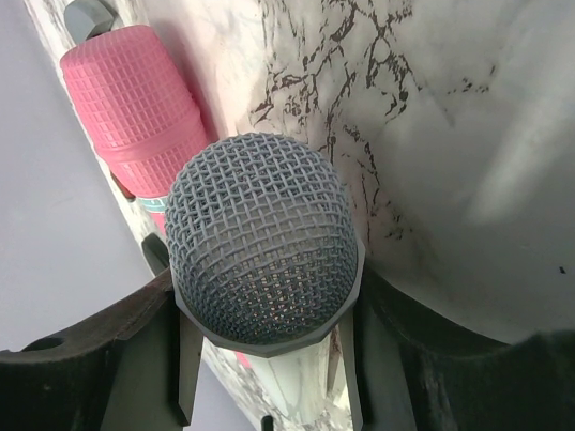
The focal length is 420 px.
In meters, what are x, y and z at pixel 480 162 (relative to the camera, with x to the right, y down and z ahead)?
(0.039, -0.011, 0.085)

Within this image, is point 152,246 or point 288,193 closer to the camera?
point 288,193

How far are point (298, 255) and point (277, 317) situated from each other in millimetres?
16

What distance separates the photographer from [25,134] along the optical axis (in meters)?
0.467

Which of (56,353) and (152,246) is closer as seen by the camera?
(56,353)

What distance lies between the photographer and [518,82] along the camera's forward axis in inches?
2.77

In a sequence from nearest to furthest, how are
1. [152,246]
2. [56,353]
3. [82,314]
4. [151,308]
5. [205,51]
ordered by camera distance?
[56,353], [151,308], [205,51], [152,246], [82,314]

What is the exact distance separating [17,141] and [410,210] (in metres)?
0.495

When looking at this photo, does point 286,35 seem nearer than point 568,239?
No

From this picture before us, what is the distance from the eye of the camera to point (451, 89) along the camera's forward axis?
81mm

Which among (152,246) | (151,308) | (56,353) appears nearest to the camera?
(56,353)

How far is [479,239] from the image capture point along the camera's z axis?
9.7 centimetres

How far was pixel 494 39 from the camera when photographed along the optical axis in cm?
6.9

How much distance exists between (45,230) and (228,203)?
0.568 metres

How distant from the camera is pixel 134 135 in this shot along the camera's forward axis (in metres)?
0.159

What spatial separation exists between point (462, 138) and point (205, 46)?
0.102 metres

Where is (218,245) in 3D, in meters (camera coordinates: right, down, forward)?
(-0.015, 0.007, 0.095)

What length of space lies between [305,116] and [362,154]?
0.074ft

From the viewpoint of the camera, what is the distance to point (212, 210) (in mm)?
96

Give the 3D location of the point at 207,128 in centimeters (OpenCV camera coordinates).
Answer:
(-3.6, -3.9, 18.9)

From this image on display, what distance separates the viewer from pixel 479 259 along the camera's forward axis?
0.329ft

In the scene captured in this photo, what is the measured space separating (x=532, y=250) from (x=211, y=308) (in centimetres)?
7.2

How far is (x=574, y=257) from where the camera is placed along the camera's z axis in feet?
0.262
